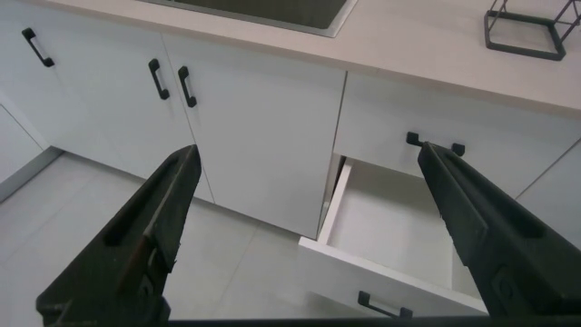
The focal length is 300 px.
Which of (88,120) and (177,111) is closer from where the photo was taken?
(177,111)

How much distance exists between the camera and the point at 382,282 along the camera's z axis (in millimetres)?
531

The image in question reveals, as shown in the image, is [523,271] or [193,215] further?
[193,215]

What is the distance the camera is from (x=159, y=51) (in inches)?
25.71

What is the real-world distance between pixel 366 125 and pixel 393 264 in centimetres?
34.3

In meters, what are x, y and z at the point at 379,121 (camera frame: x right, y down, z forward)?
(0.181, -0.087, 0.581)

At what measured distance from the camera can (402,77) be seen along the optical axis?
48.4 centimetres

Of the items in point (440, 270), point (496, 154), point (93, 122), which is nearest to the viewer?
point (496, 154)

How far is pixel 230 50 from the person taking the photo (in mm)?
581

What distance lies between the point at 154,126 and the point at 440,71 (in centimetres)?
75.4

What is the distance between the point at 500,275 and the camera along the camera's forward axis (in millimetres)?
79

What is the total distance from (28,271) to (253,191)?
2.867 ft

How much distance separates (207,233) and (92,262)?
112.9cm

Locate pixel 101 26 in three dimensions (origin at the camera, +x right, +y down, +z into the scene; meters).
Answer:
(-0.413, -0.310, 0.663)

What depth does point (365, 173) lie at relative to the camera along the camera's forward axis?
2.869 ft

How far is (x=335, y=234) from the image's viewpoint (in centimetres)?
74.6

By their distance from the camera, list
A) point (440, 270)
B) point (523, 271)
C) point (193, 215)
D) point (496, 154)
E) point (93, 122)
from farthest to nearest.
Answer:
point (193, 215), point (93, 122), point (440, 270), point (496, 154), point (523, 271)

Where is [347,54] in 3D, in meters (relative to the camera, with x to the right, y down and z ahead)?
(0.106, -0.194, 0.518)

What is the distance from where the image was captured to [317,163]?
29.09 inches

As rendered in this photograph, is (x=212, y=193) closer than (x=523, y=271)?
No

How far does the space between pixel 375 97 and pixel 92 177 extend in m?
1.277

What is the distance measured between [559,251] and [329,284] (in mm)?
599

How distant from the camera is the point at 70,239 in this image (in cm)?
112.9
